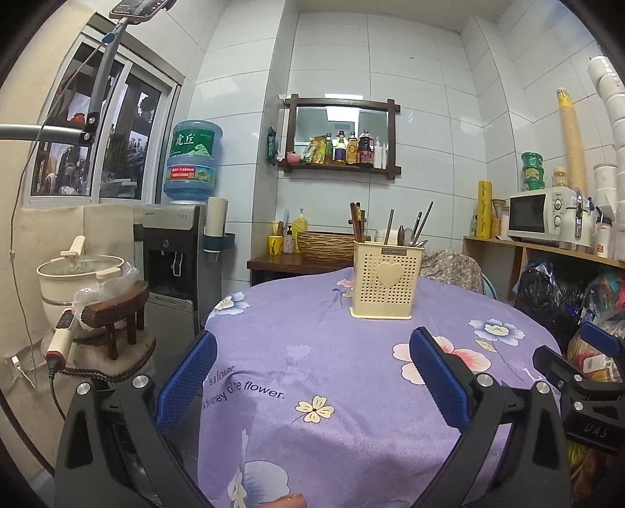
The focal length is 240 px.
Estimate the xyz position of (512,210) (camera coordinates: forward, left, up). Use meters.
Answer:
(0.955, -1.098, 0.288)

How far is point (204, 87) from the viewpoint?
1061mm

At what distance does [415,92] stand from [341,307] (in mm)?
1662

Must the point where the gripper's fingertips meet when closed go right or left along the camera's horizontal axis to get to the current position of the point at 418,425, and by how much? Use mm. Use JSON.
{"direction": "right", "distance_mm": 107}

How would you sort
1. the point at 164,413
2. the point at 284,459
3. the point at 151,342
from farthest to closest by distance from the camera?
the point at 151,342 > the point at 284,459 > the point at 164,413

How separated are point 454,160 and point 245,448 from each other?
5.888ft

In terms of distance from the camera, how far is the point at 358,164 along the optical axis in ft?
4.40

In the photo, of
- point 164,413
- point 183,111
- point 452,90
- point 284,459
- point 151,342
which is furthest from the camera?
point 452,90

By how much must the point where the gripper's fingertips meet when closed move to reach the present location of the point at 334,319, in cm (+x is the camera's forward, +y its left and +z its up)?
(33.4, -4.3, -7.9)

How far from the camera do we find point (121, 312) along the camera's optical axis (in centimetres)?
37.2

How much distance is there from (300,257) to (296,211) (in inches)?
15.01

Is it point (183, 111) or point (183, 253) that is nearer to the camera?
point (183, 253)

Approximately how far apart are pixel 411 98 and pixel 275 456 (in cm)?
190.5

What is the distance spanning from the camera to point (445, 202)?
1396 mm

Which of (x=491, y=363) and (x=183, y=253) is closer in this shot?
(x=491, y=363)

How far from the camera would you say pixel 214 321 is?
0.41 metres

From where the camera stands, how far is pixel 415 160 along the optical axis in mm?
1380

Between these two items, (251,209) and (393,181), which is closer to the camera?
(251,209)

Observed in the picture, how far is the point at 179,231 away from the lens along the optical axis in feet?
2.92

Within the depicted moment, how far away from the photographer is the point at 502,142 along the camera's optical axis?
1049 mm

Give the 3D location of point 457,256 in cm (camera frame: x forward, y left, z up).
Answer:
(99.6, -68.9, 3.0)

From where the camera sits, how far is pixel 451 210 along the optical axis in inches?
55.03

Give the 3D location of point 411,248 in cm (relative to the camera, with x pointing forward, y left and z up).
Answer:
(44.7, -19.6, 2.8)

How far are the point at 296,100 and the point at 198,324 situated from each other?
4.906ft

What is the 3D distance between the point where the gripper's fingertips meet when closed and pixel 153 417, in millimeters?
95

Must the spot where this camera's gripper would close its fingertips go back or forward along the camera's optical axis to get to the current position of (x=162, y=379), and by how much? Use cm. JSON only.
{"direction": "back", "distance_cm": 6.6}

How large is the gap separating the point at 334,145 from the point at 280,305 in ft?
3.95
